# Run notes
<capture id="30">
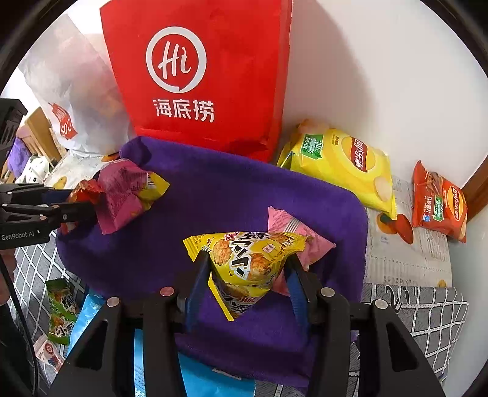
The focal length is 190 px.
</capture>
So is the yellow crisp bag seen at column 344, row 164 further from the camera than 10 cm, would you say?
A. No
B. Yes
B

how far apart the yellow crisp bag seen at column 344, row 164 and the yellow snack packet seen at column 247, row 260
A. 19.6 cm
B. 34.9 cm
A

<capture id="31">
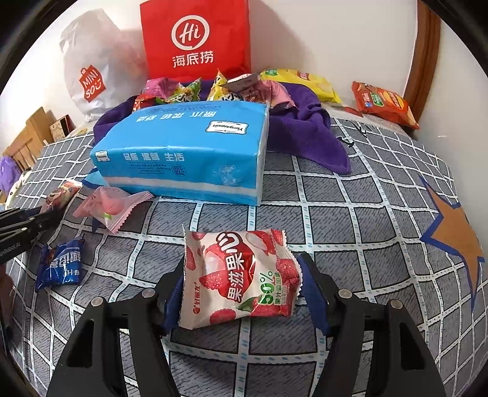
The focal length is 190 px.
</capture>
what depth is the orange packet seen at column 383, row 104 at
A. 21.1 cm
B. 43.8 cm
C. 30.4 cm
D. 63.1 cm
C

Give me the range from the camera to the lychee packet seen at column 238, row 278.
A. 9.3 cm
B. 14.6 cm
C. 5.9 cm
A

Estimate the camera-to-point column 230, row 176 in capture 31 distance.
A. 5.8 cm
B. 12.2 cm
B

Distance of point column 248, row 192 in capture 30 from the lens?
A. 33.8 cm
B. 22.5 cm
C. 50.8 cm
B

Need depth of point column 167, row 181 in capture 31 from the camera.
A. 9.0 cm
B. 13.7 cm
B

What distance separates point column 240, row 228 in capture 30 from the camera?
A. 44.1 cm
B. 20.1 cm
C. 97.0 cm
B

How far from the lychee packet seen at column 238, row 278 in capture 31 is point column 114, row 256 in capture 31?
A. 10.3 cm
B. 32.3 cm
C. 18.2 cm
A

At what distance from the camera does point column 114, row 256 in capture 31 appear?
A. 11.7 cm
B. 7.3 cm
A

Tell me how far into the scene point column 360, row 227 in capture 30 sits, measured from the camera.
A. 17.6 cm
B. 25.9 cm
A

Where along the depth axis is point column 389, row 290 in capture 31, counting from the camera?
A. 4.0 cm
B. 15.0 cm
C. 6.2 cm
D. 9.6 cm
D

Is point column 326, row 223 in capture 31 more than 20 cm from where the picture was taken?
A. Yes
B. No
B

